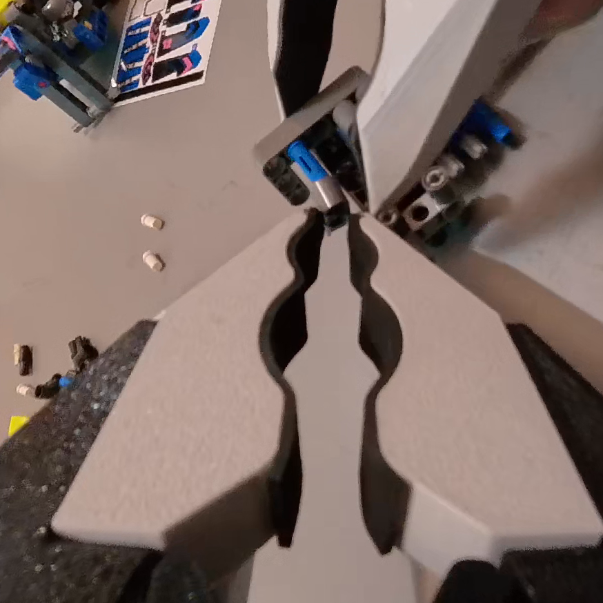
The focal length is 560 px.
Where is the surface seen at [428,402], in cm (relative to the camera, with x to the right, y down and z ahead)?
(1.9, 1.4, 8.1)

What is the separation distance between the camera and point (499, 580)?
0.060 metres

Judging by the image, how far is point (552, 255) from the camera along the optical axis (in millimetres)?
143

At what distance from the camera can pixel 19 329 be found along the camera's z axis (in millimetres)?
326

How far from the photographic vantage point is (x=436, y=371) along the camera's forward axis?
8.6cm

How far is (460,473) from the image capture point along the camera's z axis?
71 mm

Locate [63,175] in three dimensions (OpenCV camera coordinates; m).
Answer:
(-0.137, -0.075, 0.329)

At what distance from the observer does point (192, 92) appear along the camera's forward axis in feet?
0.857

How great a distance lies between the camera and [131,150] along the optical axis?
0.939 ft

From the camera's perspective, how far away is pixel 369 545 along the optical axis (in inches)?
6.43

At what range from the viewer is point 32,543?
66 mm
